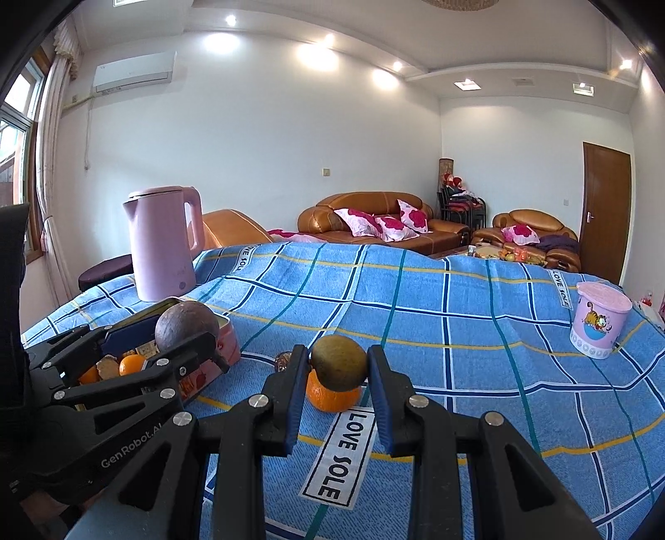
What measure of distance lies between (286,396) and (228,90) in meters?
2.73

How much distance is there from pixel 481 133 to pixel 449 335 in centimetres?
449.2

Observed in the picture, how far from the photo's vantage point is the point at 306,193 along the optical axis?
2.62m

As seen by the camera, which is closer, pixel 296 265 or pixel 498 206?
pixel 296 265

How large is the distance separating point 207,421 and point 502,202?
14.373 ft

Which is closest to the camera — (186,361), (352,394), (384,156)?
(186,361)

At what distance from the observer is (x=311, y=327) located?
32.9 centimetres

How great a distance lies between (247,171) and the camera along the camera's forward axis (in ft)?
7.12

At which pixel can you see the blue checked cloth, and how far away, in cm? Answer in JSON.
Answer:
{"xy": [457, 332], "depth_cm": 30.1}

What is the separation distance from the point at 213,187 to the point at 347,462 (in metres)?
2.42

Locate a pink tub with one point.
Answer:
(598, 320)

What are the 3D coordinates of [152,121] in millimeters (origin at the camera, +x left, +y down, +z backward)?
(1605, -1445, -1442)

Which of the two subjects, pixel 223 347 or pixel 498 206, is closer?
pixel 223 347

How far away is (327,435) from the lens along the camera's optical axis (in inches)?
6.93

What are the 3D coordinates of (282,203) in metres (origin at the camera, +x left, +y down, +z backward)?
(0.543, -0.851, -2.501)

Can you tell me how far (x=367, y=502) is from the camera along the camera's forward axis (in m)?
0.12

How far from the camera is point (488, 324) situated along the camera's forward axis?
31.0cm

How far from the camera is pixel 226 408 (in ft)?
0.64

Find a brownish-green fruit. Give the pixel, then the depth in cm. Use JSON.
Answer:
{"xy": [339, 362], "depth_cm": 10.7}

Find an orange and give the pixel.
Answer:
(332,396)

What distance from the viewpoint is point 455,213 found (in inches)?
136.83
